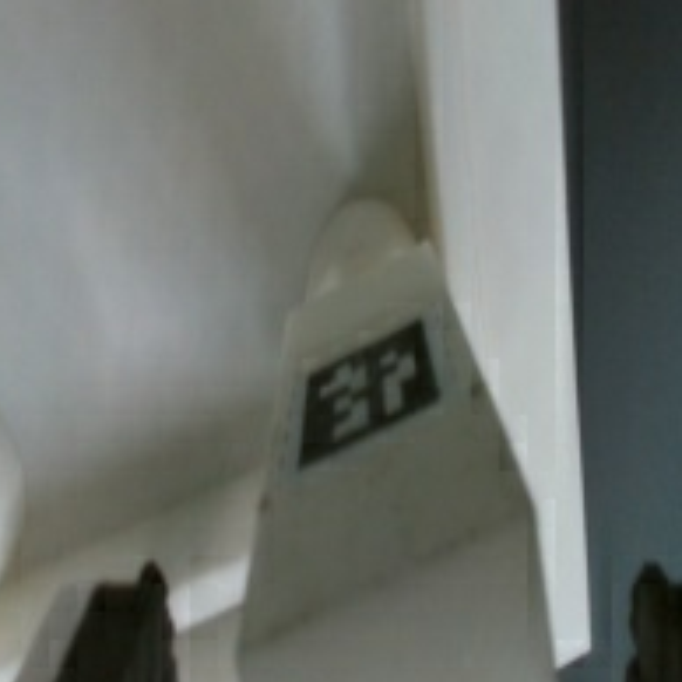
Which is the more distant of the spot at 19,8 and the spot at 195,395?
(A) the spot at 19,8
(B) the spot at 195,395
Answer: (B) the spot at 195,395
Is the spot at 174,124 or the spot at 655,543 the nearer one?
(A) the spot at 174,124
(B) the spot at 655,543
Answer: (A) the spot at 174,124
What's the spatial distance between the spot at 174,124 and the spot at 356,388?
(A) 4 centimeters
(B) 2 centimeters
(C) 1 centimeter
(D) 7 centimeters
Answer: (D) 7 centimeters
